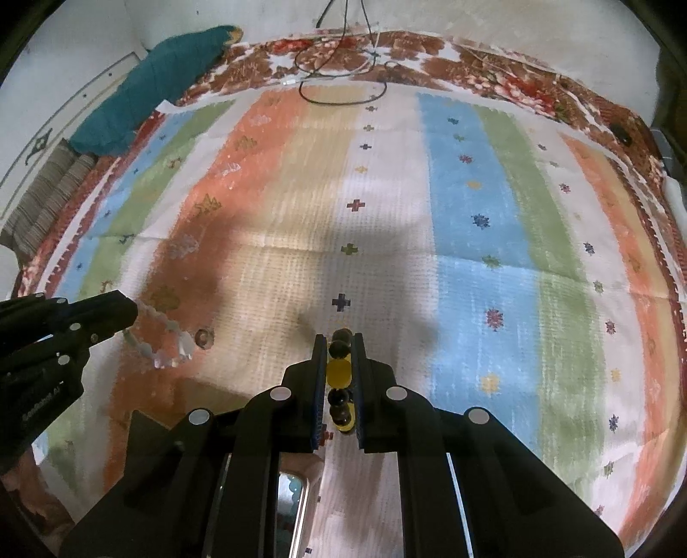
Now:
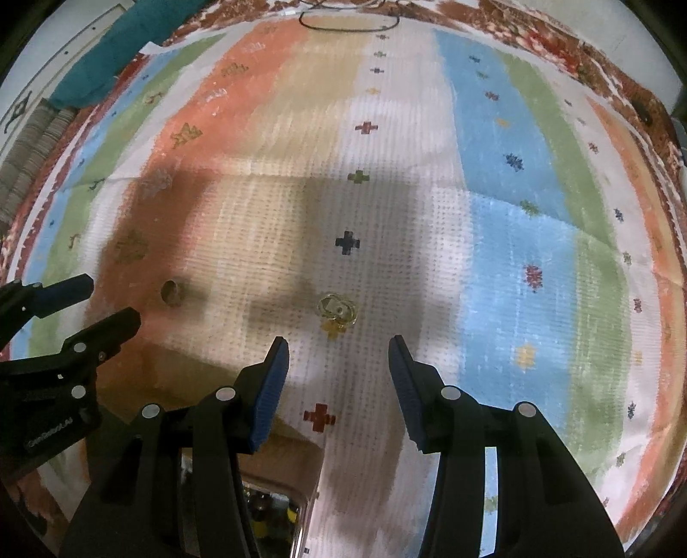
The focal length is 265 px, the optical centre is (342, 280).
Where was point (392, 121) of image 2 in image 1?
[377, 197]
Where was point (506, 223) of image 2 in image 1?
[470, 277]
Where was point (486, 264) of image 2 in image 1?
[451, 312]
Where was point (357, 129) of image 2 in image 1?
[349, 207]
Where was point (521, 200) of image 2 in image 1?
[484, 256]
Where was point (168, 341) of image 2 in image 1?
[198, 376]
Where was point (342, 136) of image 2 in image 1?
[336, 214]
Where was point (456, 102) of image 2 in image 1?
[432, 171]
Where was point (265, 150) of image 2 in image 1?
[275, 225]
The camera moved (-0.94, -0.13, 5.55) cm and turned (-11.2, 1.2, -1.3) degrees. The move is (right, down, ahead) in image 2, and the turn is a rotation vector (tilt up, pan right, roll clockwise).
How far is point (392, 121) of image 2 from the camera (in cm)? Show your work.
Same point in image 1: (377, 197)
Lens distortion: too large to triangulate
Depth ≈ 20.5 cm
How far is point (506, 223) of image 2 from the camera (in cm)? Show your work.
Same point in image 1: (470, 277)
Lens distortion: too large to triangulate
Depth ≈ 17.1 cm
